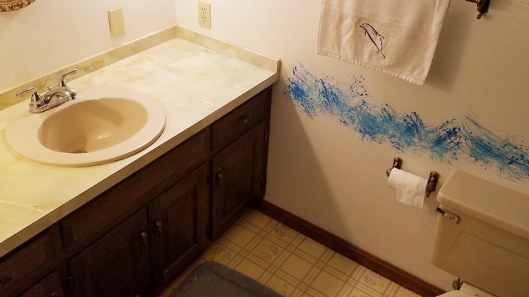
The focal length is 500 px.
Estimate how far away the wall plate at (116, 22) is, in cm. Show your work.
Edges: (114, 8), (118, 37)
Actual size ≈ 11.7 cm
Size in the image = √((118 − 114)² + (37 − 8)²) = 29 px
Distance = focal length × actual size ÷ size in the image = 500 × 11.7 ÷ 29 = 201.7 cm
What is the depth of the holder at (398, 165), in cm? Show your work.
Edges: (392, 163), (436, 187)
Actual size ≈ 18.7 cm
Size in the image = √((436 − 392)² + (187 − 163)²) = 50 px
Distance = focal length × actual size ÷ size in the image = 500 × 18.7 ÷ 50 = 187.0 cm
